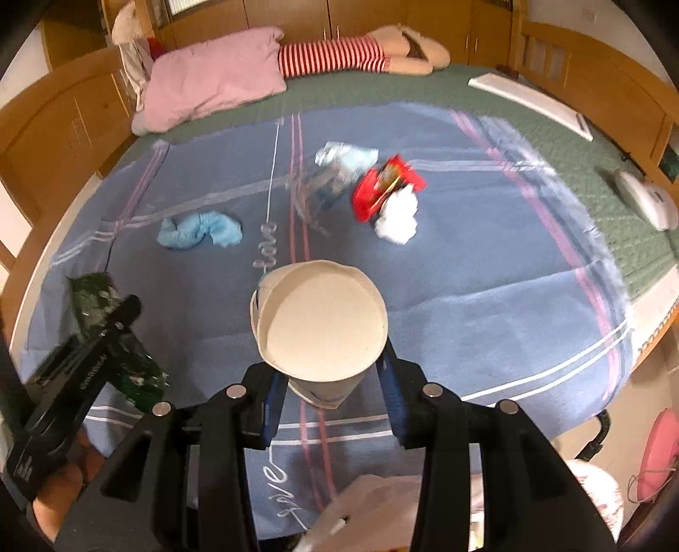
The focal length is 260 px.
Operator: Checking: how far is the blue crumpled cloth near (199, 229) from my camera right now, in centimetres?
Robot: The depth is 28.5 centimetres.
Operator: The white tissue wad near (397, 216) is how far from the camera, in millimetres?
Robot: The camera is 253 millimetres from the white tissue wad near (397, 216).
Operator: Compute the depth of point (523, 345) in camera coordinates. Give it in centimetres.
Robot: Looks like 18.7 centimetres.
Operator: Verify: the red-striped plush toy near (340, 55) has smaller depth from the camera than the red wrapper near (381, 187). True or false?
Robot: False.
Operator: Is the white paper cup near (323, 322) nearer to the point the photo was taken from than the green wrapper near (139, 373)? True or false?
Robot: True.
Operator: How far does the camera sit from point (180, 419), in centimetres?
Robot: Estimated at 6.2 centimetres.
